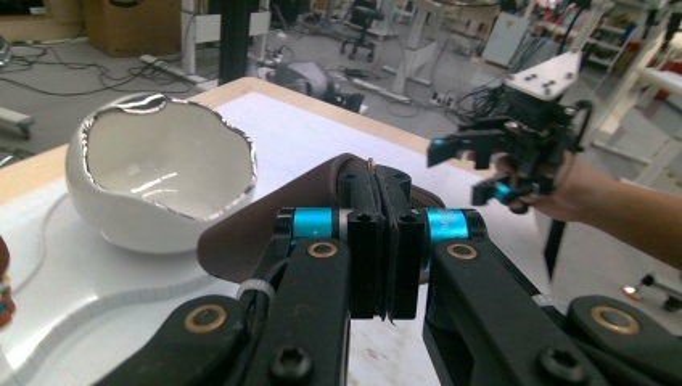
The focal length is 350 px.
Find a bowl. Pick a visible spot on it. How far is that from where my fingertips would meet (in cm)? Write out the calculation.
Where the fingertips would meet: pixel (370, 216), depth ≈ 11.4 cm
Bowl: pixel (161, 176), depth ≈ 32.0 cm
Forward = object depth - fingertip depth = 32.0 - 11.4 = 20.6 cm
Right of the fingertips ≈ -17.5 cm
Down from the fingertips ≈ -2.3 cm
Total distance = √(forward² + right² + down²) = √(20.6² + (-17.5)² + (-2.3)²) = 27.1 cm
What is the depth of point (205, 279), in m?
0.278
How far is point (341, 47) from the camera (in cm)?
359.5
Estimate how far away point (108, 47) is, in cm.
213.5
